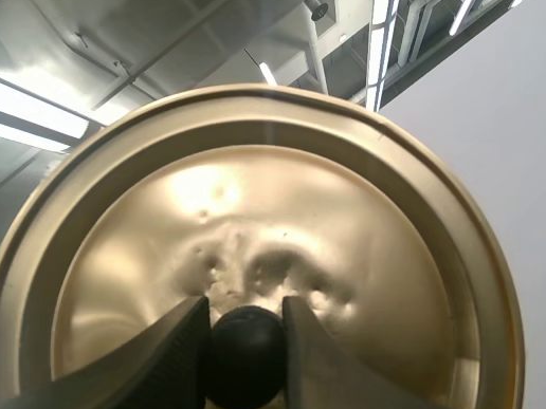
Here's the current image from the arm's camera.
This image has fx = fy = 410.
Operator: Depth of the spot at (323, 10) from the viewer?
(A) 3.9 metres
(B) 1.8 metres
(C) 2.6 metres
(D) 5.7 metres
Robot: (C)
Operator: Depth estimate for the spot at (116, 34), please.
(A) 4.0 metres
(B) 8.0 metres
(C) 16.3 metres
(D) 2.0 metres
Robot: (D)
Operator: I want to know how far the spot at (44, 76) is from the camera.
(A) 2.0 metres
(B) 1.4 metres
Robot: (A)
Operator: the spot at (146, 52) further from lens than the spot at (70, 4)
(A) No
(B) Yes
Robot: (B)
Operator: What distance separates the spot at (146, 52) from the spot at (201, 44)?
(A) 0.6 metres
(B) 0.3 metres
Robot: (B)
Operator: What distance separates the spot at (513, 156) from the spot at (44, 76)?
(A) 9.7 metres
(B) 20.7 metres
(C) 4.6 metres
(D) 2.2 metres
Robot: (D)
Operator: If you measured from the camera, would the spot at (513, 156) or the spot at (201, 44) be closer?
(A) the spot at (513, 156)
(B) the spot at (201, 44)
Robot: (A)
